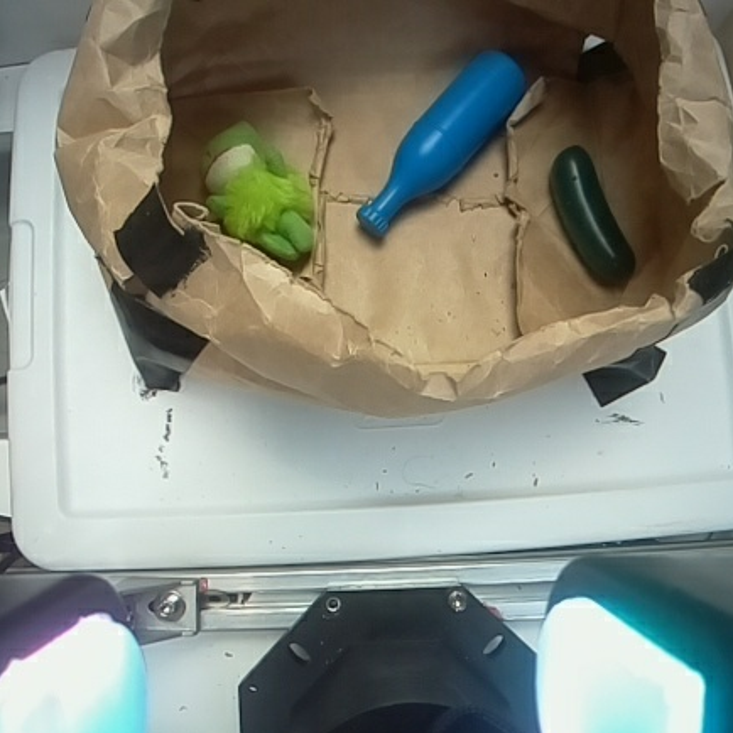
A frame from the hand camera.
If you're looking at the green plush toy in the image and want to look at the blue bottle near (458, 125) next, which way do you shift your gaze, left or right? -> right
If I'm looking into the lens and want the blue bottle near (458, 125) moved next to the green plush toy, do I move it to my left or right? -> right
